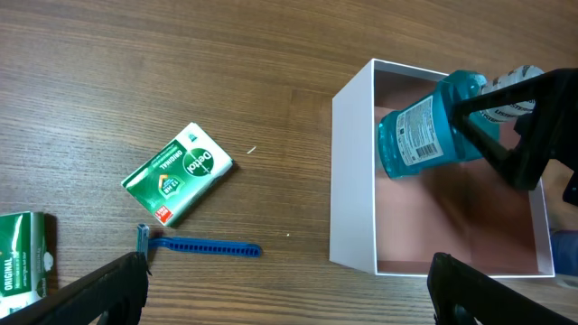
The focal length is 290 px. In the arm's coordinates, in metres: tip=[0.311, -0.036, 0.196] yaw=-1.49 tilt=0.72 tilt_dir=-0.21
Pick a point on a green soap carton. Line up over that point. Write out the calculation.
Green soap carton: at (167, 184)
Spot straight below the gripper: (237, 242)
Error right in the image ~ -0.066 m
Error up in the image ~ 0.051 m
Image right, in the arm's axes = (cos(yaw), sin(yaw)) = (cos(-1.49), sin(-1.49)) = (0.081, -0.997)
Image up, in the arm's axes = (-sin(yaw), cos(yaw)) = (0.997, 0.081)
Move = error right * image right + error up * image up = -0.066 * (0.081, -0.997) + 0.051 * (0.997, 0.081) = (0.046, 0.070) m
New position = tip + move = (0.311, -0.036) + (0.046, 0.070) = (0.357, 0.034) m
Length of the move = sqrt(0.046**2 + 0.070**2) = 0.084 m
Already lined up (within 0.02 m)? 0.084 >= 0.02, so no
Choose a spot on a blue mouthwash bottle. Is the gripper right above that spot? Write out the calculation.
Blue mouthwash bottle: at (420, 143)
Spot straight below the gripper: (237, 242)
Error right in the image ~ 0.165 m
Error up in the image ~ 0.096 m
Image right, in the arm's axes = (cos(yaw), sin(yaw)) = (cos(-1.49), sin(-1.49)) = (0.081, -0.997)
Image up, in the arm's axes = (-sin(yaw), cos(yaw)) = (0.997, 0.081)
Move = error right * image right + error up * image up = 0.165 * (0.081, -0.997) + 0.096 * (0.997, 0.081) = (0.109, -0.157) m
New position = tip + move = (0.311, -0.036) + (0.109, -0.157) = (0.420, -0.193) m
Length of the move = sqrt(0.109**2 + (-0.157)**2) = 0.191 m
Lined up (within 0.02 m)? 0.191 >= 0.02, so no
